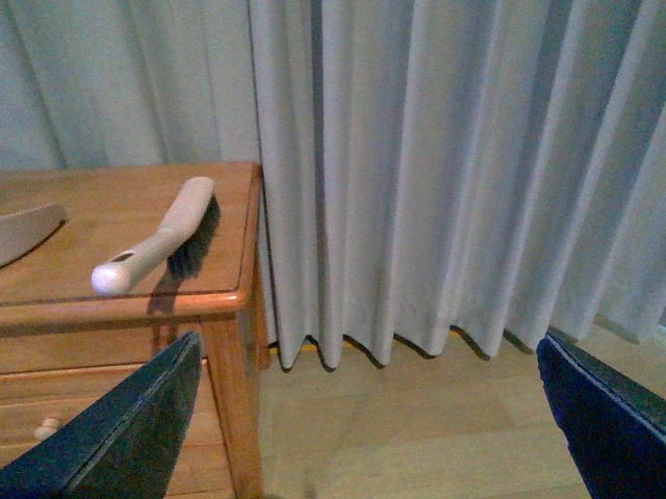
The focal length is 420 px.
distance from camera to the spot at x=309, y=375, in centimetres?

101.1

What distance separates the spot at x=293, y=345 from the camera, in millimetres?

988

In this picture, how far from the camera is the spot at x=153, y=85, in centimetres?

70.2

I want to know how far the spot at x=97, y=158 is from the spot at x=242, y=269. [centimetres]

50.8

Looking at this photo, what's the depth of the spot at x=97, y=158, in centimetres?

76.8

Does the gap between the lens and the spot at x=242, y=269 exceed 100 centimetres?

no

